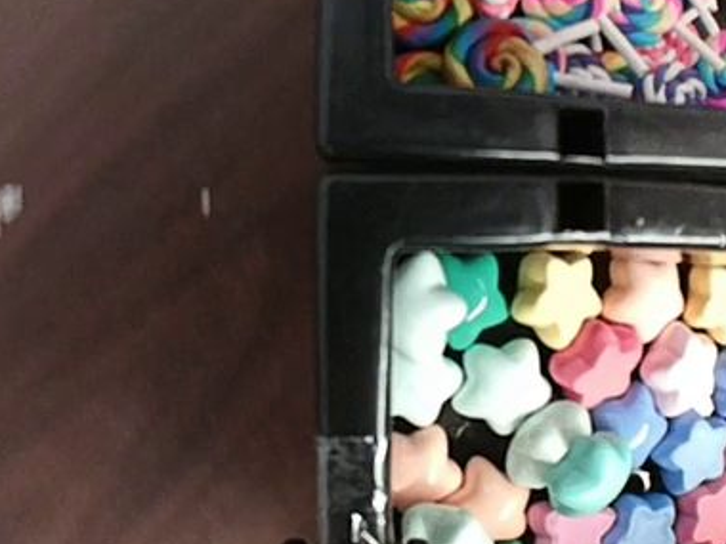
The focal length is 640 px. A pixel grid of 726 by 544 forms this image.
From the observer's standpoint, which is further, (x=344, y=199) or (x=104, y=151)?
(x=104, y=151)

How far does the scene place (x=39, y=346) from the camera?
15.3cm

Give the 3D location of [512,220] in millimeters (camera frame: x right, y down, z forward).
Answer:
(19, -6, 81)

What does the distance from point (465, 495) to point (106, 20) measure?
0.494 feet

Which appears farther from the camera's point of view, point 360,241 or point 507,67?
point 507,67

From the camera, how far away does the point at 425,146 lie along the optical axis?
0.08 meters

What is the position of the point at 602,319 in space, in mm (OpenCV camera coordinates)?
(58, 12, 148)

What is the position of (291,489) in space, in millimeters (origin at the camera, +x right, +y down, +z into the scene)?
(-18, 56, 159)

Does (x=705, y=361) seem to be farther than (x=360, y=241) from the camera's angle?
Yes

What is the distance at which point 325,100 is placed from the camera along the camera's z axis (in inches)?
3.11

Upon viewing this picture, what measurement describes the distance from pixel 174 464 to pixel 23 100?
104 millimetres

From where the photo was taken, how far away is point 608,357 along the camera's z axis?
145mm

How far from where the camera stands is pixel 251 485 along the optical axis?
15.8cm

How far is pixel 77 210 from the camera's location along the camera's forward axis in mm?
152

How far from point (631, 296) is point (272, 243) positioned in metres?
0.09

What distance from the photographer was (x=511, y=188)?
0.265 feet

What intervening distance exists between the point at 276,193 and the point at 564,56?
0.08m

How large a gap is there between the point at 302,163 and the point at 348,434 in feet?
0.29

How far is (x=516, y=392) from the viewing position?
0.15 m

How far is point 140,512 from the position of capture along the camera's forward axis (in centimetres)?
15.7
